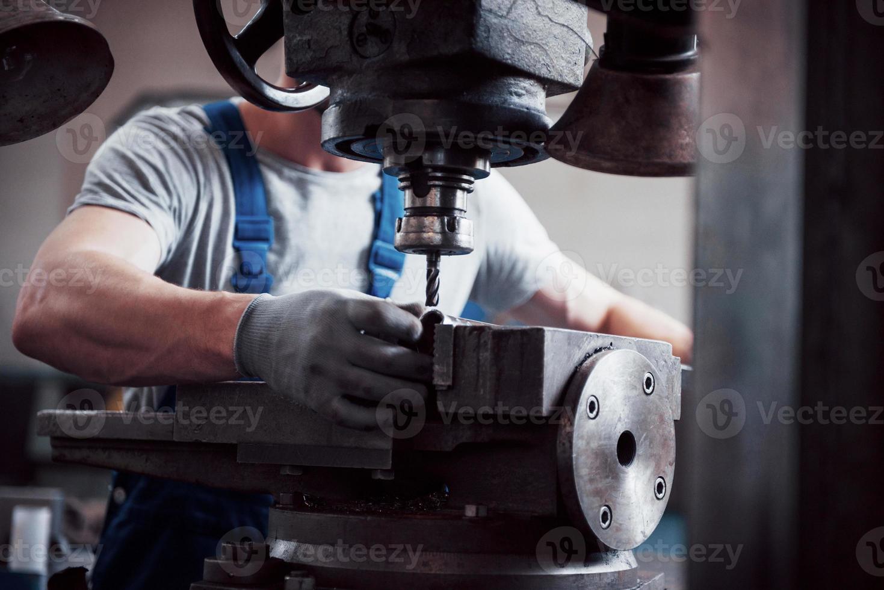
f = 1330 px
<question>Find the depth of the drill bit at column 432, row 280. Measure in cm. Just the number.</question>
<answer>121.9</answer>
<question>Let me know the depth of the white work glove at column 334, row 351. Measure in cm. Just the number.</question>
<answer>106.9</answer>
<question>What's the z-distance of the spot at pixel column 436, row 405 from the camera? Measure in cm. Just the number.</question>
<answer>104.6</answer>
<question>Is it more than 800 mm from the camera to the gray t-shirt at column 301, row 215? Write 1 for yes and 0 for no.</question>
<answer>1</answer>
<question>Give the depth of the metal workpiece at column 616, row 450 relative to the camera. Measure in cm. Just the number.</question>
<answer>104.1</answer>
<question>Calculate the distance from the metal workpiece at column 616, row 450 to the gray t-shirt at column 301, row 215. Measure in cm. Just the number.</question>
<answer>72.6</answer>
